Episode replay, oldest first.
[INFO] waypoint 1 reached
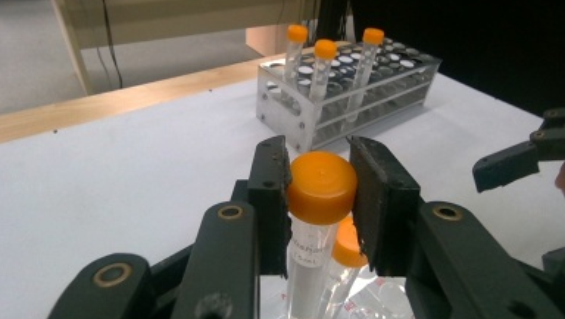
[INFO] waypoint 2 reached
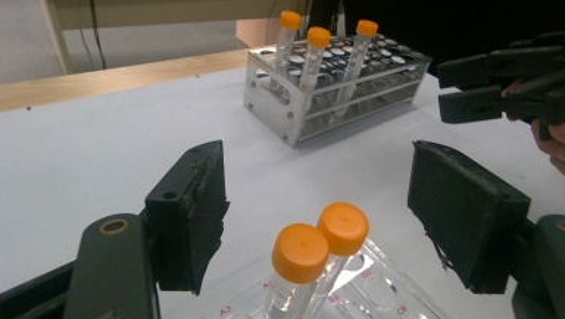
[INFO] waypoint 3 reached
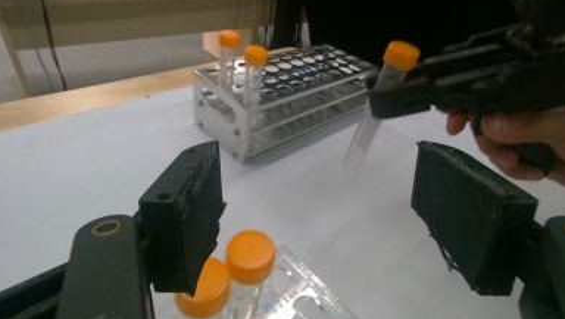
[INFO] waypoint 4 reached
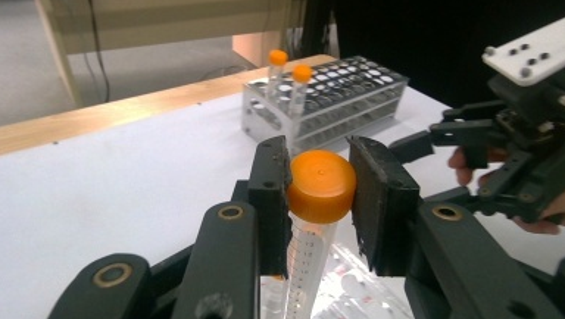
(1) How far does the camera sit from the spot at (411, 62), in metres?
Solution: Approx. 1.289m.
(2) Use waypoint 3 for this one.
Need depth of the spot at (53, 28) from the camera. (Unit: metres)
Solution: Approx. 1.261m.
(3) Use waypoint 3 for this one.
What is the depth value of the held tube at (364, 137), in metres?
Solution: Approx. 0.245m.
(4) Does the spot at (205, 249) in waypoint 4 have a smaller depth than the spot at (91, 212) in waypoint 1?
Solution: Yep.
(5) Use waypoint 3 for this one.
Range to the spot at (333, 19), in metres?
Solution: Approx. 1.438m.
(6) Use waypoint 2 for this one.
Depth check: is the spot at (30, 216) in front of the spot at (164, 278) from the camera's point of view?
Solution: Nope.
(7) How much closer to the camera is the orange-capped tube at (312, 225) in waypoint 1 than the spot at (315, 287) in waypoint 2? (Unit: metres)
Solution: 0.045m.
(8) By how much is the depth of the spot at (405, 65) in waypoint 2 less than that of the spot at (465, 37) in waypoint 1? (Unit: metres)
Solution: 0.685m.
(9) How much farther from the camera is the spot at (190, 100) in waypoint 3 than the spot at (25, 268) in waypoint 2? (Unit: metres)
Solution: 0.238m.
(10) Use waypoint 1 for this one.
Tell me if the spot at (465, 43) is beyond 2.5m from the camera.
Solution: Nope.
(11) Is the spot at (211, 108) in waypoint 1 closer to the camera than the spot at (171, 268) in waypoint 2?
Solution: Nope.
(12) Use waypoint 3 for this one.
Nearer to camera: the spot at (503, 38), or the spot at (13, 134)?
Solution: The spot at (503, 38).
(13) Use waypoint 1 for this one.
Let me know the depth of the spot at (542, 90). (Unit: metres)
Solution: Approx. 0.939m.
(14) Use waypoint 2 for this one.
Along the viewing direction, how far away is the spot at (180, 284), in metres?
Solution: Approx. 0.077m.
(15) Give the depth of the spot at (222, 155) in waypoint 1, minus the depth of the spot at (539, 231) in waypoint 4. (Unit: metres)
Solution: 0.098m.
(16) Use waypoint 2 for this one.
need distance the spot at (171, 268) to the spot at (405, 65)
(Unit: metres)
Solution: Approx. 0.408m.
